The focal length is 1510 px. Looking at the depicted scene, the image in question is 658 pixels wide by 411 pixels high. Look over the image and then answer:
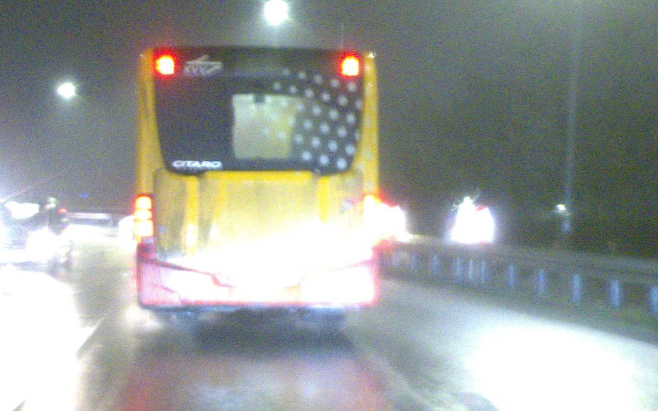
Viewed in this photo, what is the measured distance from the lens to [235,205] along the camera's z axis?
15.0 metres

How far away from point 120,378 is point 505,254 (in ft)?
44.8

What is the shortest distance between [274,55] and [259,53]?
16 cm

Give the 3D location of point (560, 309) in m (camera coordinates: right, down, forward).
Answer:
(3.06, 1.36, 19.99)

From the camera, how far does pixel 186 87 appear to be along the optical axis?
14877 millimetres

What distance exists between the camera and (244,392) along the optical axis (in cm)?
1496

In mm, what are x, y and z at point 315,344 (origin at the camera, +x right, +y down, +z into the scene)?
(-130, 1389, 15267)

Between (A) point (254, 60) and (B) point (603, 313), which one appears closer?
(A) point (254, 60)

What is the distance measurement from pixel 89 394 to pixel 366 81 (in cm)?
503

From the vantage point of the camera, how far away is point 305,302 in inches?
592

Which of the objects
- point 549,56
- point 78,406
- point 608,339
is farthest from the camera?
point 549,56

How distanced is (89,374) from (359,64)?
170 inches

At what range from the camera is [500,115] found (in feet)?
179

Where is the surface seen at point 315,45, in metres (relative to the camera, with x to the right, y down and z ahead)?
(-0.13, -1.57, 14.96)

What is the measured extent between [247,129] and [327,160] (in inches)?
33.5

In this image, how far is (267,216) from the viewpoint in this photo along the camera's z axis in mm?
14964

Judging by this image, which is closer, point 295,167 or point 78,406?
point 78,406

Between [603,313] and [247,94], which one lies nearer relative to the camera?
[247,94]

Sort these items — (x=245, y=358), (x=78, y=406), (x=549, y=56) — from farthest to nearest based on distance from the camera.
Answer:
(x=549, y=56) → (x=245, y=358) → (x=78, y=406)

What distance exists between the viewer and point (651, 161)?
41462mm

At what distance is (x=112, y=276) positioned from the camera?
14.9 metres

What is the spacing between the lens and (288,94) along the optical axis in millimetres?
14997

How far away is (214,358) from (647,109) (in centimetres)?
3968
